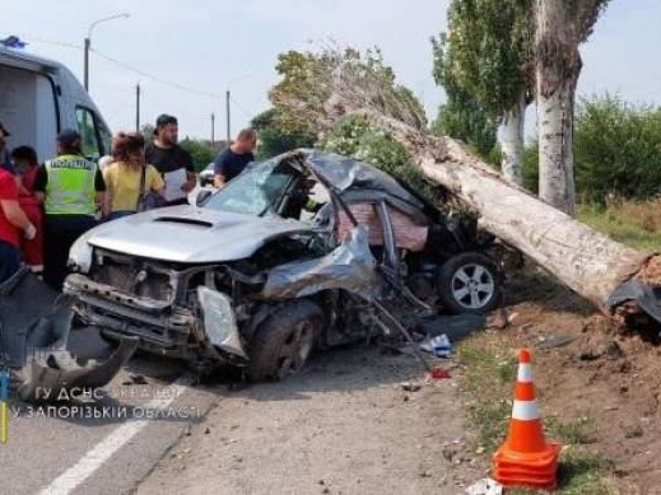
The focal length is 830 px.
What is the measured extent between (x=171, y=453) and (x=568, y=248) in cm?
424

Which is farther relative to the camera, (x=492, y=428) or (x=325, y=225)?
(x=325, y=225)

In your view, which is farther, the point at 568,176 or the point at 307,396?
the point at 568,176

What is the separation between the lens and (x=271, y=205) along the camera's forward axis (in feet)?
23.4

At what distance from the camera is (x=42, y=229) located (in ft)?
24.5

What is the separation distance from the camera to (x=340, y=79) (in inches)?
542

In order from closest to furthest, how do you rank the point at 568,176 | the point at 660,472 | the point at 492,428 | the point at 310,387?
the point at 660,472 < the point at 492,428 < the point at 310,387 < the point at 568,176

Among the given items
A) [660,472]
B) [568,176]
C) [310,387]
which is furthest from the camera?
[568,176]

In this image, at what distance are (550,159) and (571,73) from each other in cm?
119

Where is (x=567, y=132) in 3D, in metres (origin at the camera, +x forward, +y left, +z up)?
(11.31, -3.23, 1.56)

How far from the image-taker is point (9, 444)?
468 cm

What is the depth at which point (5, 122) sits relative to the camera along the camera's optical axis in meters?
9.92

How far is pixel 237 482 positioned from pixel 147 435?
2.97 ft

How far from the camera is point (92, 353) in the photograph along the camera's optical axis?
6.68m

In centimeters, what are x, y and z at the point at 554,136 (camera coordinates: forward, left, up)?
(1126, -305, 151)

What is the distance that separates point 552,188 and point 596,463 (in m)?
7.64

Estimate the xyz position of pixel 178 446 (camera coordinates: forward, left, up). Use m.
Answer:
(4.80, 0.88, -1.15)

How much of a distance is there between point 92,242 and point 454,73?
15301 mm

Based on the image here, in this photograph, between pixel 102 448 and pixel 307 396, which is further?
pixel 307 396

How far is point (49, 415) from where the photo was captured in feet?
17.0

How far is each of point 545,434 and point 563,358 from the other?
1601 millimetres

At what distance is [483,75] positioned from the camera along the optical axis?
60.4 feet

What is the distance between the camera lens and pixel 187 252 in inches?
222
